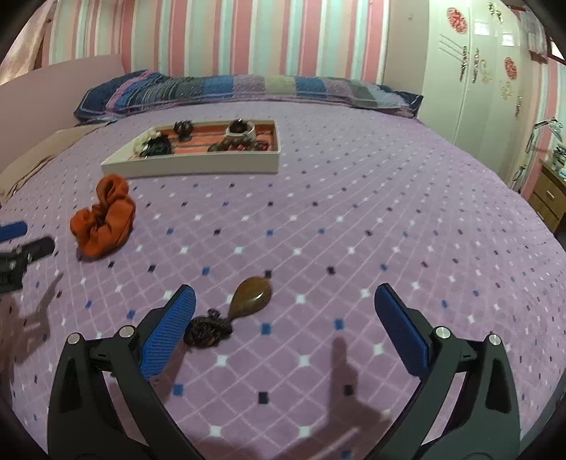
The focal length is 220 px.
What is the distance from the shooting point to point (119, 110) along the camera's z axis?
0.900 metres

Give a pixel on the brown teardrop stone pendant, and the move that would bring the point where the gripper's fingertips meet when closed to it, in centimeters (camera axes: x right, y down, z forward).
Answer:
(251, 297), offset (-2.3, 1.6, 2.1)

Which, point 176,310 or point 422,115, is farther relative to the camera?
point 422,115

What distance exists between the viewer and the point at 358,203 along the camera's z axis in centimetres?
27.8

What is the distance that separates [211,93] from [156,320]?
46.68 inches

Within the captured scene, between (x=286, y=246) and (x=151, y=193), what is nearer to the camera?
(x=286, y=246)

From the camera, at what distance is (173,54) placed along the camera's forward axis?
1.217m

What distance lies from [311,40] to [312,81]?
70.1 cm

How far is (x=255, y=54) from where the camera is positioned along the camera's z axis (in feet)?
4.339

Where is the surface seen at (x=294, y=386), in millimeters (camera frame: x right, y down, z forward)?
(7, 101, 109)

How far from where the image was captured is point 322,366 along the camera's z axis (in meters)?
0.120

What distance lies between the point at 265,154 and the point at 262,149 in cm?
9.9

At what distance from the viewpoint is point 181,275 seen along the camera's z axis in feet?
0.559

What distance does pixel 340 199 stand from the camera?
0.281 meters

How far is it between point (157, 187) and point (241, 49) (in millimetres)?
1657

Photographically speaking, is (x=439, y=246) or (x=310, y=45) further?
(x=310, y=45)

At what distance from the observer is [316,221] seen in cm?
23.9

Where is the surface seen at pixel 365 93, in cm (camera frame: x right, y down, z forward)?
(50.1, -79.3, 108.0)
